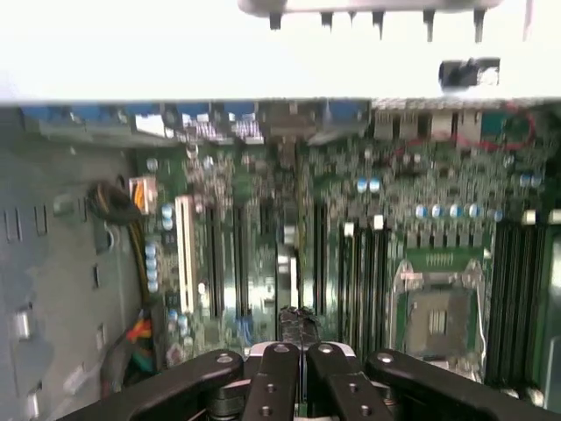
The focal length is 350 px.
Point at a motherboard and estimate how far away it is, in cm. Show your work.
Pixel: (401, 225)
Edge pixels: (147, 243), (545, 246)
Size in the image = sqrt((545 - 147)^2 + (246 - 243)^2) = 398 px
True size ≈ 31.1 cm
Distance from the camera = focal length * true size / size in the image = 350 * 31.1 / 398 = 27.3 cm
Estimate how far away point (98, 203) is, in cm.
19.8
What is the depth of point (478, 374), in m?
0.281
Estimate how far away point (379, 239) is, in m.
0.264
